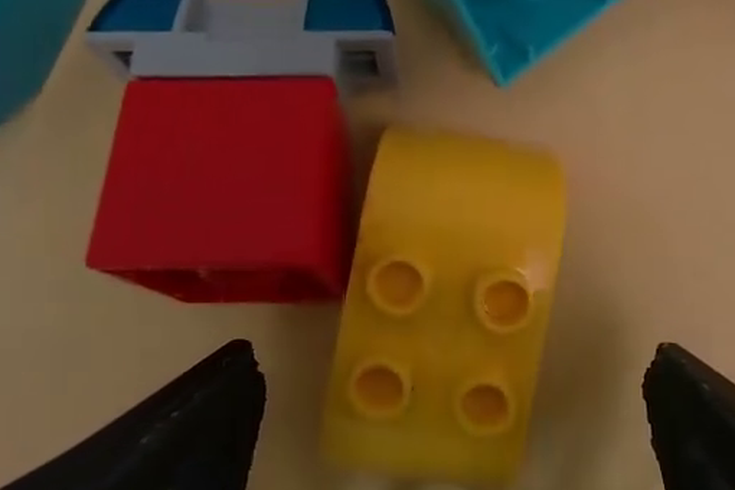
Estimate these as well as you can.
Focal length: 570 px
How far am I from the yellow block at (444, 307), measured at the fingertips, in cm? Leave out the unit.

1.6

